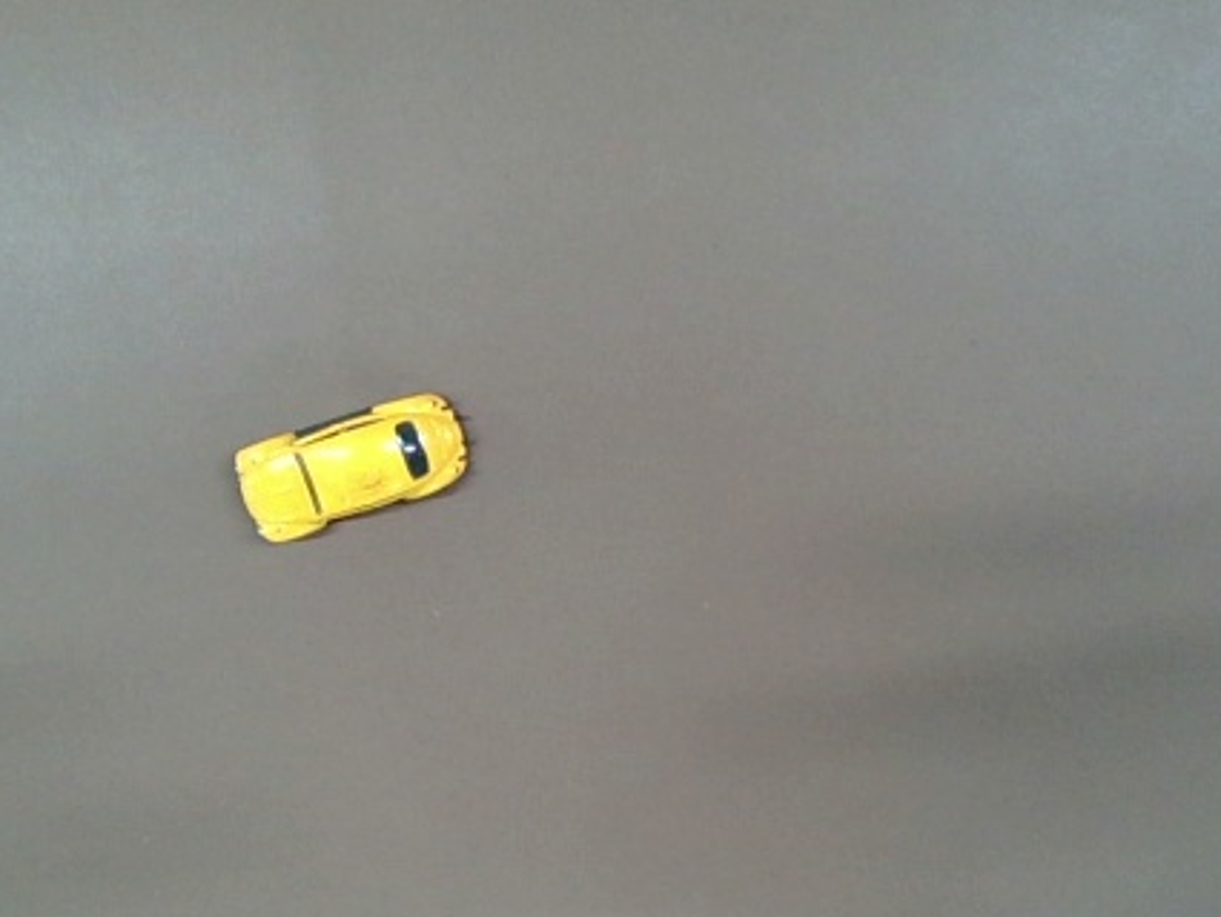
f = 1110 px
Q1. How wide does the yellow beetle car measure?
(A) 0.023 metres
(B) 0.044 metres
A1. (B)

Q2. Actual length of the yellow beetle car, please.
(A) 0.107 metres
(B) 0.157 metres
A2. (A)

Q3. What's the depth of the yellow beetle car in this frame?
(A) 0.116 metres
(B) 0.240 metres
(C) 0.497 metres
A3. (C)

